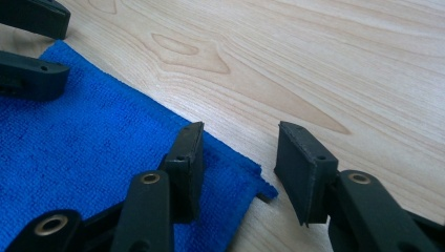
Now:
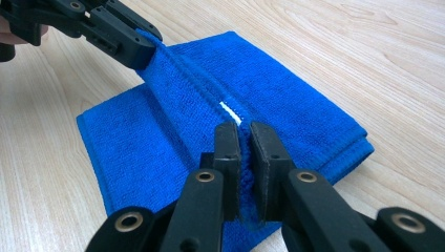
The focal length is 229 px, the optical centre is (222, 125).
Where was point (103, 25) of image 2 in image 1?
moved
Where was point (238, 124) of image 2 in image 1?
moved
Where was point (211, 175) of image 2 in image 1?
on the gripper
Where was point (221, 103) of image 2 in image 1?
moved
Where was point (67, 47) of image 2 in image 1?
out of view
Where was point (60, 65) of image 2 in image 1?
out of view
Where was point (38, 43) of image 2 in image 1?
moved
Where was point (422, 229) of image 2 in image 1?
on the gripper
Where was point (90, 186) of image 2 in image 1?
out of view
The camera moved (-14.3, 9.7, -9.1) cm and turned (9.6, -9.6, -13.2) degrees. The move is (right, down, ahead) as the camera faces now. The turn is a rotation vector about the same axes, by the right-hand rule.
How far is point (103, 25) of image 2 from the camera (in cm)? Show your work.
Match in image 1: it moved, so can't triangulate
Depth ≈ 13.5 cm
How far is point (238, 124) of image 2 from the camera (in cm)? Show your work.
Match in image 1: it moved, so can't triangulate
Depth ≈ 10.0 cm
